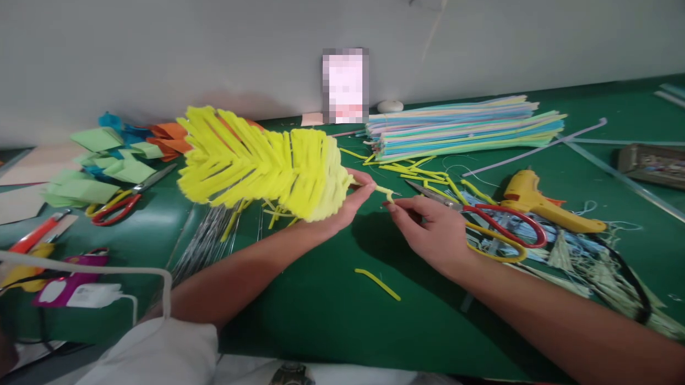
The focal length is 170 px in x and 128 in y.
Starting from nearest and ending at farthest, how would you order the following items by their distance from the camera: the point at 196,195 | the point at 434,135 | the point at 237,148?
the point at 196,195
the point at 237,148
the point at 434,135

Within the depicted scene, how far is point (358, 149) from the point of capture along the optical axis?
1.248ft

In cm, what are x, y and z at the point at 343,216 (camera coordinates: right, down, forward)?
(0.1, 3.9, 21.1)

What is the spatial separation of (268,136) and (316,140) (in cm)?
5.3

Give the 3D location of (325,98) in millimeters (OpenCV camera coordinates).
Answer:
(-38, -265, 371)

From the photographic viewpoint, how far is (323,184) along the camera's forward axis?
192 mm

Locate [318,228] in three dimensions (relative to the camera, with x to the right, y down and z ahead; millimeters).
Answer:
(-30, 61, 213)

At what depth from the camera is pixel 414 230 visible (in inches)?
8.32

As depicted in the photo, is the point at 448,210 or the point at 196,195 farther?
the point at 448,210

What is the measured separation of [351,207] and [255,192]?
0.11 m

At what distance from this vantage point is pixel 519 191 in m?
0.29

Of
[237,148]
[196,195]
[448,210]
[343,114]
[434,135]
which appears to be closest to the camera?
[196,195]

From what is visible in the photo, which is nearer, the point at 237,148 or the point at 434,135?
the point at 237,148

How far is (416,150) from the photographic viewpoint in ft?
1.11

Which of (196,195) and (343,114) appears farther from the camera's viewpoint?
(343,114)

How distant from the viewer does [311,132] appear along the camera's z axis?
7.61 inches

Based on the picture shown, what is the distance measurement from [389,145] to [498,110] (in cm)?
22.6

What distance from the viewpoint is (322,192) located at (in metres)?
0.19

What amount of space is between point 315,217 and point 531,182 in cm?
34.7

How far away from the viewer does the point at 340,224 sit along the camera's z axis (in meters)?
0.22

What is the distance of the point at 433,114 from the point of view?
362mm

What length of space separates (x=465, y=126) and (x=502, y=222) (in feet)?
0.74

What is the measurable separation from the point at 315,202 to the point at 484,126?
36.3 centimetres
